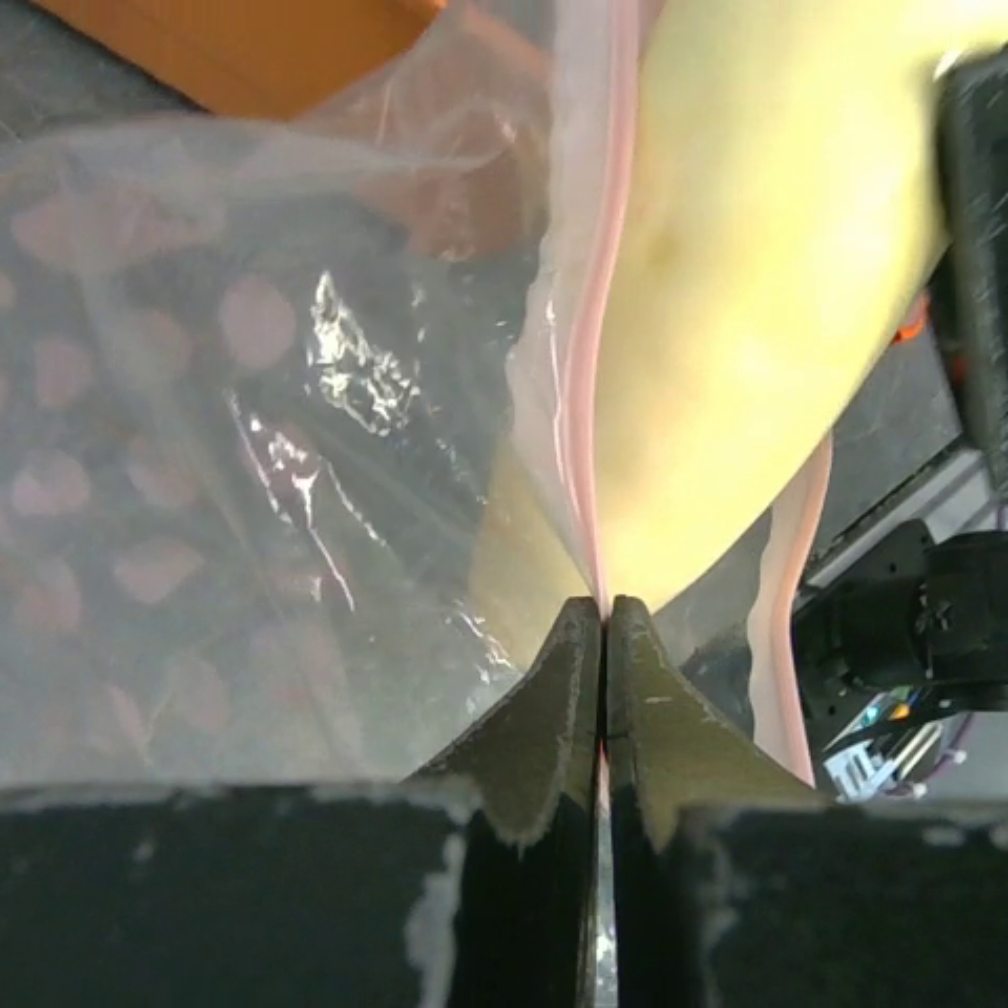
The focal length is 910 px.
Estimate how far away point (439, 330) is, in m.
0.307
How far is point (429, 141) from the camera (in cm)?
29.6
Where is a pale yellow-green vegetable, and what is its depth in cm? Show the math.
Position in the image: (784, 215)
Edge pixels: (633, 168), (896, 325)
Size in the image = sqrt((896 - 633)^2 + (325 - 168)^2) = 306 px
Physical size: about 5.2 cm
Distance from the camera = focal length * physical size / size in the image = 910 * 5.2 / 306 = 15.5 cm
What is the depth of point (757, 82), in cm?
13.5
